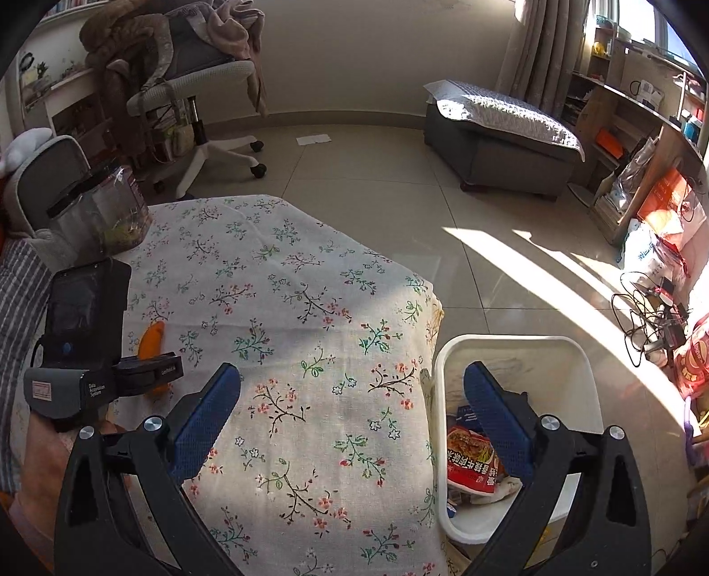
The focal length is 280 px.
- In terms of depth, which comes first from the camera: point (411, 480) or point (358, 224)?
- point (411, 480)
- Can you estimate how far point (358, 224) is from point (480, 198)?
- 530 millimetres
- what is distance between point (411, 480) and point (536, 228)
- 1010 millimetres
